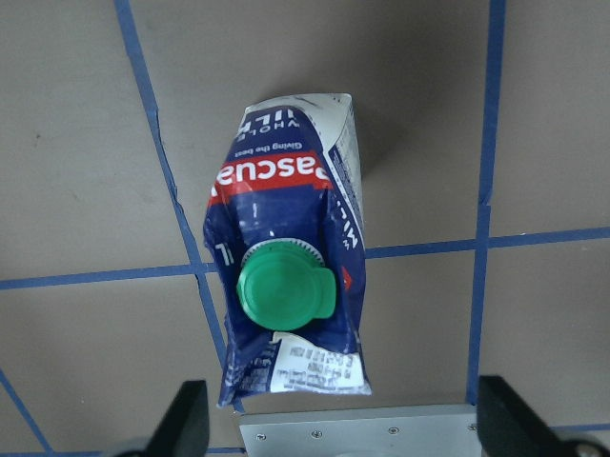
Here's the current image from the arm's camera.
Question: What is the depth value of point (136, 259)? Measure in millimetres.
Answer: Close to 381 millimetres.

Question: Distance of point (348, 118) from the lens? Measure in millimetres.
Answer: Close to 280 millimetres.

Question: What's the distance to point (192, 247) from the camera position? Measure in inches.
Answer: 14.7 inches or so.

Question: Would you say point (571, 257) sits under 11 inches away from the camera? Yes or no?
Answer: No.

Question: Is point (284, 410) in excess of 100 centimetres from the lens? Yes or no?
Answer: No.

